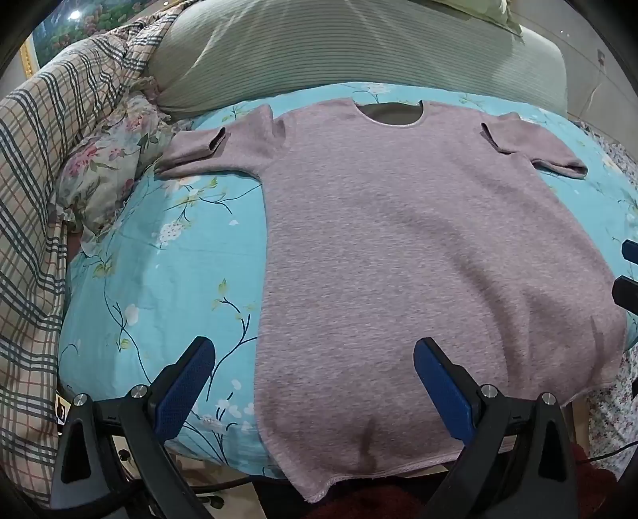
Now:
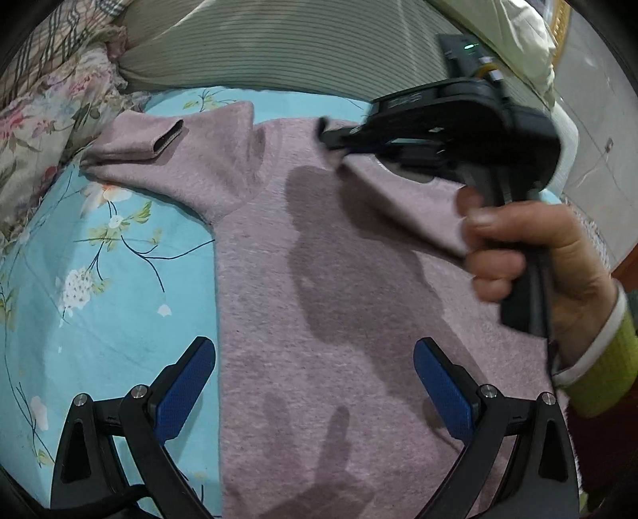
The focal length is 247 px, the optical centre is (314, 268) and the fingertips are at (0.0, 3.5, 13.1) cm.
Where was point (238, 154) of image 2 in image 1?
[267, 135]
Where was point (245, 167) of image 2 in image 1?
[274, 142]
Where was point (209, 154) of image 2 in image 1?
[249, 142]
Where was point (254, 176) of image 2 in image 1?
[281, 146]
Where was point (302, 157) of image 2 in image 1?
[313, 128]
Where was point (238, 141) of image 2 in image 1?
[265, 128]
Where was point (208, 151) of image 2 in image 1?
[248, 141]
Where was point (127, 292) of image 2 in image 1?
[208, 221]
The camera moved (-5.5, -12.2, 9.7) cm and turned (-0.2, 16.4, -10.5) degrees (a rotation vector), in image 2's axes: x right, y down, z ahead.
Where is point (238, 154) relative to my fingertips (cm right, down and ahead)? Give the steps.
Match in image 1: (267, 135)
Lens distortion: too large to triangulate
Estimated depth ≈ 25.6 cm
Right of the camera ≈ -8.8 cm
Down from the camera ≈ -13.2 cm
From the fingertips = (right, down, depth) - fingertips = (-8.8, -13.2, 25.6) - (0.0, 3.5, 13.1) = (-8.8, -16.7, 12.5) cm
Between the fingers? no
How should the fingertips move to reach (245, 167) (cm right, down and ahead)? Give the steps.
Match in image 1: (274, 142)
Lens distortion: too large to triangulate
Estimated depth ≈ 25.5 cm
Right of the camera ≈ -7.7 cm
Down from the camera ≈ -11.3 cm
From the fingertips = (right, down, depth) - fingertips = (-7.7, -11.3, 25.5) - (0.0, 3.5, 13.1) = (-7.7, -14.8, 12.4) cm
Between the fingers? no
